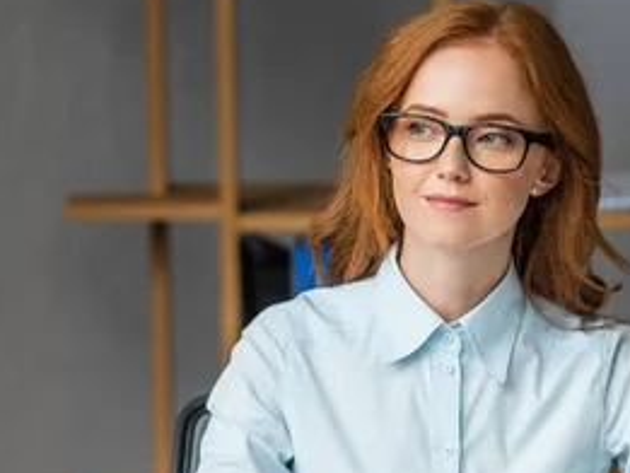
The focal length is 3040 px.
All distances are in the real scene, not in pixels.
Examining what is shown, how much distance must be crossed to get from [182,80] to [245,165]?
221 mm

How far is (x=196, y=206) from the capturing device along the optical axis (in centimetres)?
525

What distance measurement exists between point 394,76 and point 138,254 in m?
2.36

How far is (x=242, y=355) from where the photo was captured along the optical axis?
3712 mm

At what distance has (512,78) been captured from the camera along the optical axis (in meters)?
3.71

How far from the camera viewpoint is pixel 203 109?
5.96 meters

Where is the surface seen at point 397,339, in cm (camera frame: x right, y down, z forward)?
(10, 12, 369)

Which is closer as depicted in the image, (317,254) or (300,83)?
(317,254)

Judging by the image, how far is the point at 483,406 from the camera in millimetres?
3683

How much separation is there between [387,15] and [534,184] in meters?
2.26

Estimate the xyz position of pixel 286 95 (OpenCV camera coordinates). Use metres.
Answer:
(-0.06, -0.28, 6.01)

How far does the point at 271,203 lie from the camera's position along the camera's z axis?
5.42m

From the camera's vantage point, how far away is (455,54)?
3.70 m

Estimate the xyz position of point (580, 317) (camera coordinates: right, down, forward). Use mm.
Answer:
(339, 103, 3885)

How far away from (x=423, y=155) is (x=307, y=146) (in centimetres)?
239

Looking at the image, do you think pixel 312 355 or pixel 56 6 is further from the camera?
pixel 56 6

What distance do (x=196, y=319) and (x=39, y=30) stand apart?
2.14 ft

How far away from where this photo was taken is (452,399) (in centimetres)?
366

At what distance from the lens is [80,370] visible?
6.03 meters

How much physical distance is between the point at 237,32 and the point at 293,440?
2430 millimetres

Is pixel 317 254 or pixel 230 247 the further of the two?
pixel 230 247
